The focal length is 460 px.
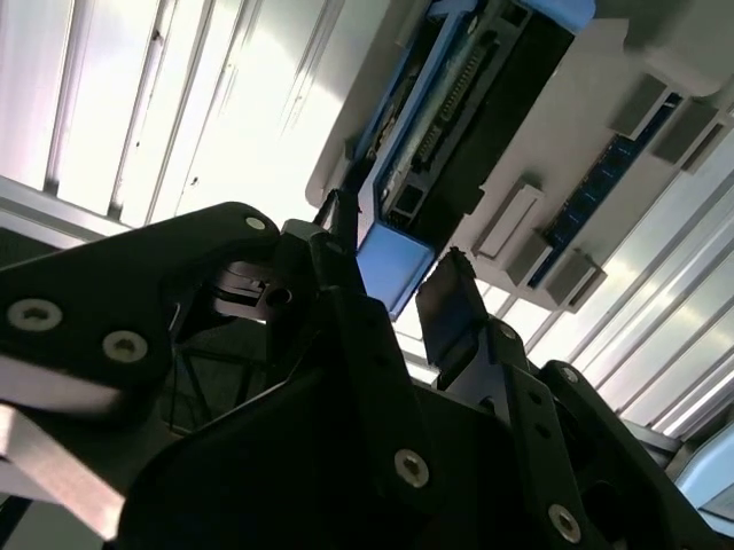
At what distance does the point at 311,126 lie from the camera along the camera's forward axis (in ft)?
0.900

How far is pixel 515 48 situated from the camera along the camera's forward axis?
0.116 meters

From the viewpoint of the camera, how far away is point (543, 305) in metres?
0.335

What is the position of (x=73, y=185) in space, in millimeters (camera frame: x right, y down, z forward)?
(-184, -56, 284)

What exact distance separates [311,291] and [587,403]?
0.069 m

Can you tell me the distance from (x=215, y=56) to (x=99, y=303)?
22.9 centimetres

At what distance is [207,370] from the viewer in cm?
134.4

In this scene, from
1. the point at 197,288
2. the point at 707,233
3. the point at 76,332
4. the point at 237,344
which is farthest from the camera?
the point at 237,344

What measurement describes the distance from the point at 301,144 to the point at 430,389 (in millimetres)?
220

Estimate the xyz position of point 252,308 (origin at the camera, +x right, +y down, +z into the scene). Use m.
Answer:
(-0.027, 0.009, 0.109)

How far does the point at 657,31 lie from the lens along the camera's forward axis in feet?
0.411

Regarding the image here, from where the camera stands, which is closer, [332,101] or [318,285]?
[318,285]

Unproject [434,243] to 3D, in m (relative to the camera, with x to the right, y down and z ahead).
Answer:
(0.021, -0.009, 0.141)

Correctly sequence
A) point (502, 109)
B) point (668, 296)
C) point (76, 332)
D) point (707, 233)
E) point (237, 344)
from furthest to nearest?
point (237, 344)
point (668, 296)
point (707, 233)
point (502, 109)
point (76, 332)

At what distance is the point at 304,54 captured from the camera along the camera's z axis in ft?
0.834

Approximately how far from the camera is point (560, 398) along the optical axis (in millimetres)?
109

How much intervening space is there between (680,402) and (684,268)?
0.143 metres

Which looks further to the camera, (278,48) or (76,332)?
(278,48)

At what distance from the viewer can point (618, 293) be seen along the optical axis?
0.341 metres

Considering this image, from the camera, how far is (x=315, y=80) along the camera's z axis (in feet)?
0.858

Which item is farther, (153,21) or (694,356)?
(694,356)

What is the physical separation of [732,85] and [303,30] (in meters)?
0.252

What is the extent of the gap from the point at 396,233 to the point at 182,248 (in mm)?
67
